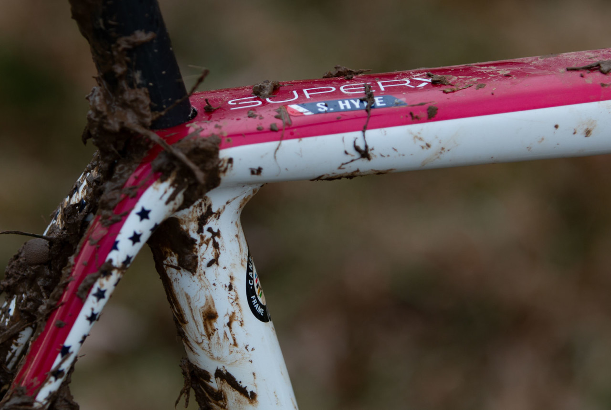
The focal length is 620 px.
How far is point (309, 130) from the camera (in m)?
0.226
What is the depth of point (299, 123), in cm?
22.6
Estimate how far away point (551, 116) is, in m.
0.232
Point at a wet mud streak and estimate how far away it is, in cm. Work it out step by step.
Location: (365, 147)
Opposite edges: (357, 160), (370, 85)
Size in the image = √((370 − 357)² + (160 − 85)²) = 76 px
Actual size ≈ 2.8 cm
Depth = focal length × actual size ÷ size in the image = 620 × 2.8 ÷ 76 = 22.8 cm
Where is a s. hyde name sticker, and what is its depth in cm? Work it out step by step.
Location: (342, 105)
Opposite edges: (286, 110), (404, 101)
Size in the image = √((404 − 286)² + (110 − 101)²) = 118 px
Actual size ≈ 4.4 cm
Depth = focal length × actual size ÷ size in the image = 620 × 4.4 ÷ 118 = 23.1 cm
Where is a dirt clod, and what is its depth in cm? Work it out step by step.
Location: (344, 72)
Opposite edges: (322, 74), (370, 70)
Size in the image = √((370 − 322)² + (74 − 70)²) = 48 px
Actual size ≈ 2.1 cm
Depth = focal length × actual size ÷ size in the image = 620 × 2.1 ÷ 48 = 27.1 cm
